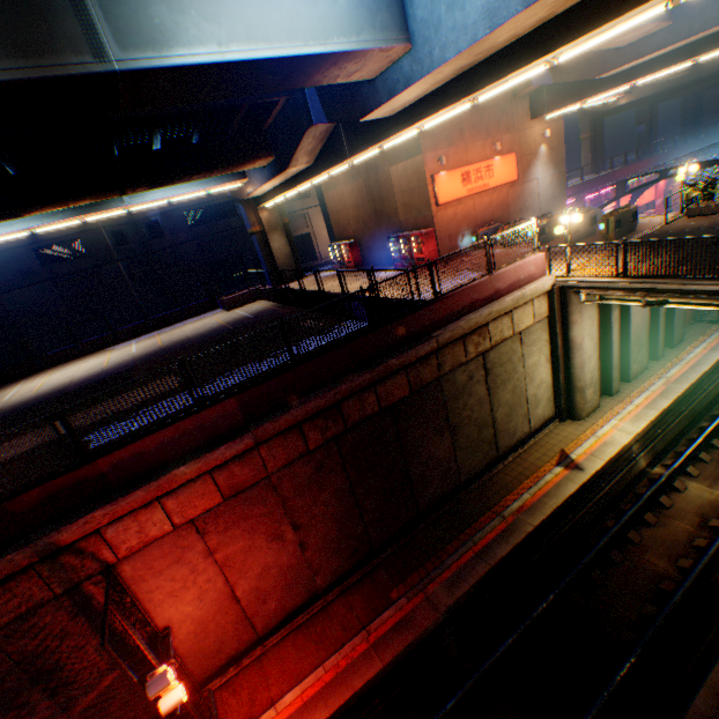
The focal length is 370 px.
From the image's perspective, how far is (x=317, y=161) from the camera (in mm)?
18664

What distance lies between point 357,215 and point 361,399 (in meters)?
19.9

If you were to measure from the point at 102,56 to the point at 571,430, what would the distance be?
59.1 ft

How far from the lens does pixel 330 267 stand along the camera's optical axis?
33.7 m

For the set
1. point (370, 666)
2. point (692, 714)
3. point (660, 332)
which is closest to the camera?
point (692, 714)

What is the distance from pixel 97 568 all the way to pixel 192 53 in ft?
35.8

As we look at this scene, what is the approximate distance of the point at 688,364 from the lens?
17.3 meters

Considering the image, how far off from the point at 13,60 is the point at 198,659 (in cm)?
1343

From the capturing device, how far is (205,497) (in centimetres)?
882

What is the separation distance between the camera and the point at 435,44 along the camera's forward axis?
9.20 m

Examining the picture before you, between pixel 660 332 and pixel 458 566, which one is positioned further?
pixel 660 332

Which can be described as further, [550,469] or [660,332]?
[660,332]

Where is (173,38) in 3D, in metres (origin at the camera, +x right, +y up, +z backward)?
(-3.64, 6.28, -7.22)

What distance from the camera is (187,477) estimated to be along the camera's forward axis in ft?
27.4

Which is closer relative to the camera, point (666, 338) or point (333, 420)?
point (333, 420)

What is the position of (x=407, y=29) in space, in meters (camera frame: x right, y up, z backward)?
(1.24, 8.58, -9.66)

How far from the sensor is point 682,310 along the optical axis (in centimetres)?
1856

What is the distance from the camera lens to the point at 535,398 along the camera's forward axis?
15.1 metres

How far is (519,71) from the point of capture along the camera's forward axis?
9.26 meters

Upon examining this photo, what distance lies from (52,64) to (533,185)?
25263 millimetres

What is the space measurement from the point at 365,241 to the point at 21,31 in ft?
72.8

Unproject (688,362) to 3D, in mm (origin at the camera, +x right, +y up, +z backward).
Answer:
(15327, -139, -17449)

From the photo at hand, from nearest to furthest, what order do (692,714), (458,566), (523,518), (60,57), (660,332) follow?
(60,57)
(692,714)
(458,566)
(523,518)
(660,332)
